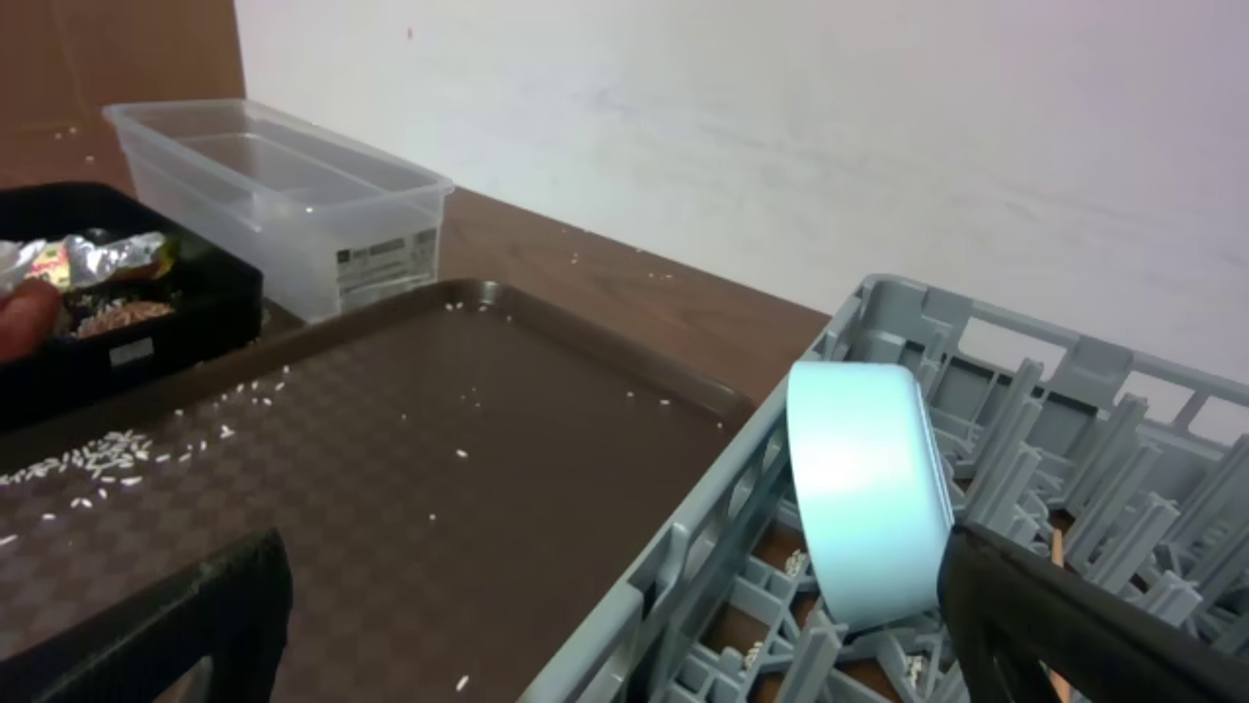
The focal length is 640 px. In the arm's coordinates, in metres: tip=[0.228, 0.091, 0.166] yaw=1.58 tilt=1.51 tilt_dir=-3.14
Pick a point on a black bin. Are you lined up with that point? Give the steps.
Black bin: pixel (80, 370)
Spot straight below the gripper: below the picture
Offset right in the picture ≈ -0.291 m
Offset up in the picture ≈ 0.237 m
Picture right, in the arm's axes = (cos(yaw), sin(yaw)) = (cos(1.58), sin(1.58)) = (-0.009, 1.000)
Picture up, in the arm's axes = (-sin(yaw), cos(yaw)) = (-1.000, -0.009)
Move = offset right × picture right + offset up × picture up = -0.291 × (-0.009, 1.000) + 0.237 × (-1.000, -0.009) = (-0.234, -0.293) m
Target = tip + move = (0.228, 0.091) + (-0.234, -0.293) = (-0.006, -0.202) m
Distance to move = √((-0.234)² + (-0.293)²) = 0.375 m
Lined up (within 0.02 m)? 0.375 ≥ 0.02, so no
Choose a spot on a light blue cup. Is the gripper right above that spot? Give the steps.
Light blue cup: pixel (869, 481)
Spot straight below the gripper: below the picture
Offset right in the picture ≈ 0.098 m
Offset up in the picture ≈ 0.112 m
Picture right, in the arm's axes = (cos(yaw), sin(yaw)) = (cos(1.58), sin(1.58)) = (-0.009, 1.000)
Picture up, in the arm's axes = (-sin(yaw), cos(yaw)) = (-1.000, -0.009)
Move = offset right × picture right + offset up × picture up = 0.098 × (-0.009, 1.000) + 0.112 × (-1.000, -0.009) = (-0.113, 0.097) m
Target = tip + move = (0.228, 0.091) + (-0.113, 0.097) = (0.115, 0.188) m
Distance to move = √((-0.113)² + 0.097²) = 0.149 m
Lined up (within 0.02 m)? 0.149 ≥ 0.02, so no
